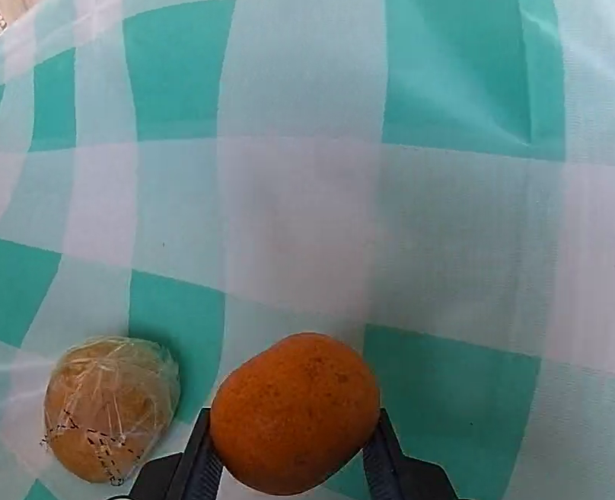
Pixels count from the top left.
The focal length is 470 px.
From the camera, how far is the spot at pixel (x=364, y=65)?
14.0 cm
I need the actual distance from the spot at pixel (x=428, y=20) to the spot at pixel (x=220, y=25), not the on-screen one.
7.7 cm
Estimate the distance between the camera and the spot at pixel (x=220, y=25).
15.9 cm
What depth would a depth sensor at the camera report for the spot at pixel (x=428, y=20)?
12.6 cm
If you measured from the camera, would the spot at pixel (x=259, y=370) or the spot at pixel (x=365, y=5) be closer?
The spot at pixel (x=259, y=370)
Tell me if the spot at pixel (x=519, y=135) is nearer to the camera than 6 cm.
Nope
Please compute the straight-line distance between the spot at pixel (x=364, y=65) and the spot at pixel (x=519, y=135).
5.2 cm
